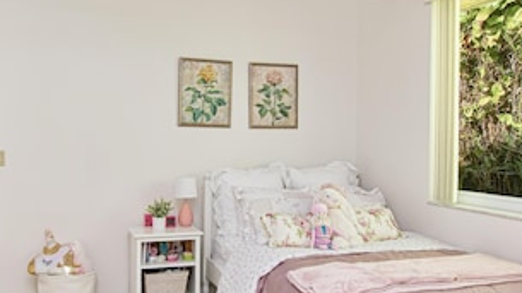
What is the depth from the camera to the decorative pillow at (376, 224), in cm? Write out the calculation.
Edges: (358, 223), (397, 223)
True size across the line of sight ≈ 25.8 cm
Size in pixels = 397 − 358 = 39 px
Focal length ≈ 480 px
Distance = focal length × true size / size in pixels = 480 × 25.8 / 39 = 317.5 cm
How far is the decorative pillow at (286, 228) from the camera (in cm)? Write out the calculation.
Edges: (263, 227), (311, 227)
True size across the line of sight ≈ 30.3 cm
Size in pixels = 311 − 263 = 48 px
Distance = focal length × true size / size in pixels = 480 × 30.3 / 48 = 303.0 cm
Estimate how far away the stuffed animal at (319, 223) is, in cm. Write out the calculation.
Edges: (319, 201), (322, 250)
True size across the line of sight ≈ 30.5 cm
Size in pixels = √((322 − 319)² + (250 − 201)²) = 49 px
Distance = focal length × true size / size in pixels = 480 × 30.5 / 49 = 298.8 cm
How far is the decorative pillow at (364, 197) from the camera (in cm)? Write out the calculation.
Edges: (344, 195), (385, 198)
True size across the line of sight ≈ 30.1 cm
Size in pixels = √((385 − 344)² + (198 − 195)²) = 41 px
Distance = focal length × true size / size in pixels = 480 × 30.1 / 41 = 352.4 cm
